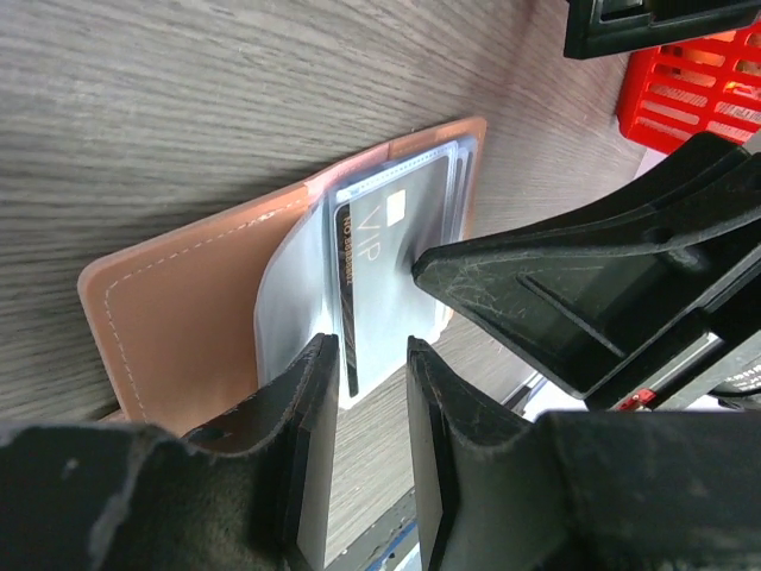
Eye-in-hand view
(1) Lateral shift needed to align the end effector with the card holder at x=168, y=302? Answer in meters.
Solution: Left: 0.045 m.
